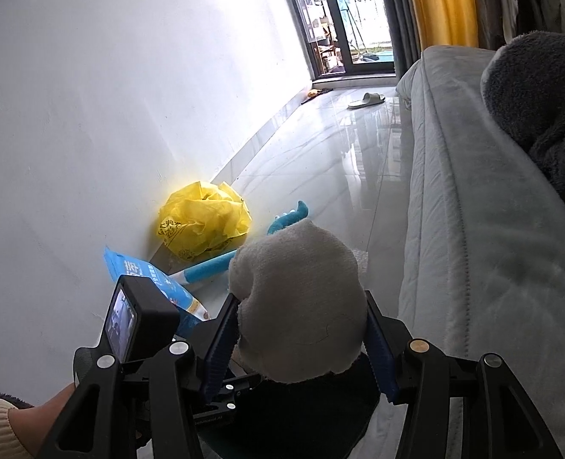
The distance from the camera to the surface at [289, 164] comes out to 1.204 meters.
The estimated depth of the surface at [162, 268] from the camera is 0.905 meters.
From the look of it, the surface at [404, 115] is 1.236 meters from the camera.
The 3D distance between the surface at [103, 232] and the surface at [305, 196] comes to 0.746 meters.
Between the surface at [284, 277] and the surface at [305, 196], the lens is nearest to the surface at [284, 277].
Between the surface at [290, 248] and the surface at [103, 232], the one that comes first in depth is the surface at [290, 248].
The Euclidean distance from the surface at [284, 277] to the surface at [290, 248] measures 0.012 meters.
